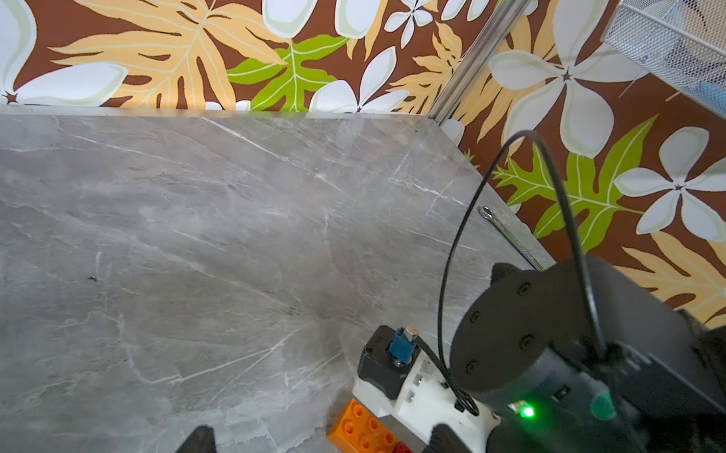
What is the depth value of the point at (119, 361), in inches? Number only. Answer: 9.1
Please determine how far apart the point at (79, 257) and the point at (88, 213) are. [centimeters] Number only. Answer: 4.6
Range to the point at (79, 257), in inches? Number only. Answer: 10.2
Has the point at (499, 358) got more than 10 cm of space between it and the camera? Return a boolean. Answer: True
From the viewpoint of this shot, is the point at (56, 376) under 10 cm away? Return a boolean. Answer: False
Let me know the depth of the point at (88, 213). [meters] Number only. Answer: 0.285
